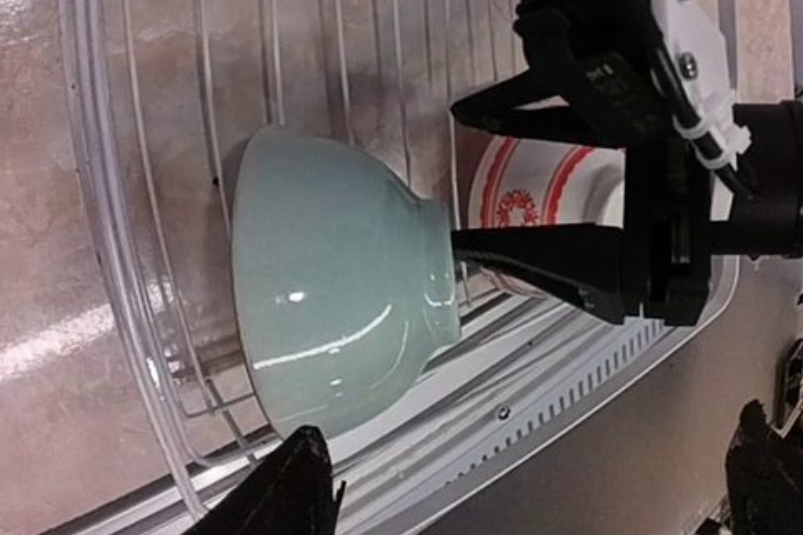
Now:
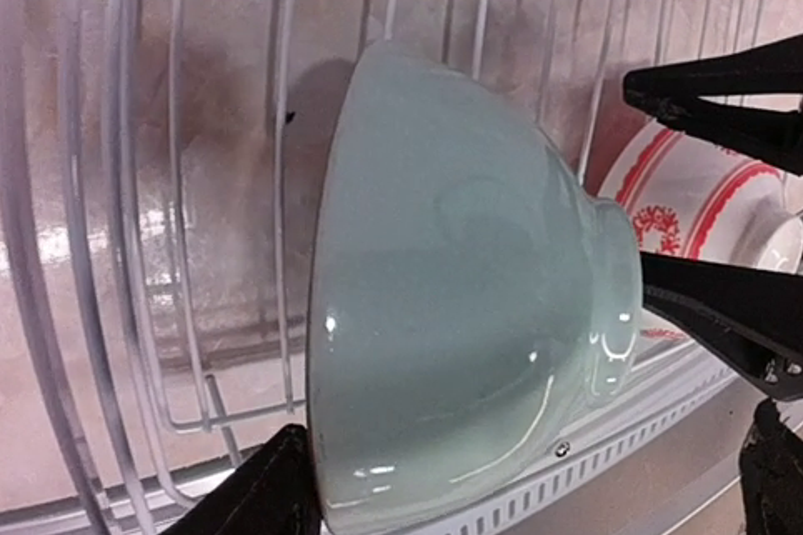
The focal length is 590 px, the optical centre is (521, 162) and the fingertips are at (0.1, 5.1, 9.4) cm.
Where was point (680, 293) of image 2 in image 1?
[496, 253]
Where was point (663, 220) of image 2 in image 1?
[521, 199]
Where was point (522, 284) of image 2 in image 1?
[370, 267]
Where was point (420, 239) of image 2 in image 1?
[299, 251]
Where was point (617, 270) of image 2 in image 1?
[429, 246]
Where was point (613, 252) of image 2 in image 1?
[426, 234]
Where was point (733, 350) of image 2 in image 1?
[559, 290]
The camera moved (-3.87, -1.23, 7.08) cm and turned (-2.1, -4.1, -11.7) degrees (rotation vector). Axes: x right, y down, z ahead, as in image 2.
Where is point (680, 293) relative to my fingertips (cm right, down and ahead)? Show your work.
In image 1: (496, 253)
Lens distortion: small
Corrected for the turn = (496, 253) rotated by (2.1, 4.1, 11.7) degrees = (522, 228)
Parallax in x = 522 - 680 = -158 px
Pixels from centre = 522 - 521 = 1 px
Depth = (focal length * move right - pixels from centre * move ahead) / parallax = (590 * (-3.87) - 1 * 7.08) / (-158) = (-2283.3 - 7.08) / (-158) = -2290.38 / (-158) = 14.5 cm
Right of the camera ~ 4.1 cm
Down from the camera ~ 3.4 cm
Offset = (right, down, depth) - fingertips = (4.1, 3.4, 14.5) - (0.1, 5.1, 9.4) = (4.0, -1.7, 5.1) cm
Between the fingers? no
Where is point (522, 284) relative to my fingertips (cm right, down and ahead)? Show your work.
In image 1: (370, 267)
Lens distortion: small
Corrected for the turn = (370, 267) rotated by (2.1, 4.1, 11.7) degrees = (399, 216)
Parallax in x = 399 - 522 = -123 px
Pixels from centre = 399 - 521 = -122 px
Depth = (focal length * move right - pixels from centre * move ahead) / parallax = (590 * (-3.87) - (-122) * 7.08) / (-123) = (-2283.3 - (-863.76)) / (-123) = -1419.54 / (-123) = 11.5 cm
Right of the camera = (x - centre x) * depth / focal length = (522 - 521) * 11.5 / 590 = 0.0 cm
Down from the camera = (y - centre y) * depth / focal length = (284 - 162) * 11.5 / 590 = 2.4 cm
Offset = (right, down, depth) - fingertips = (0.0, 2.4, 11.5) - (0.1, 5.1, 9.4) = (-0.1, -2.7, 2.1) cm
Between the fingers? no
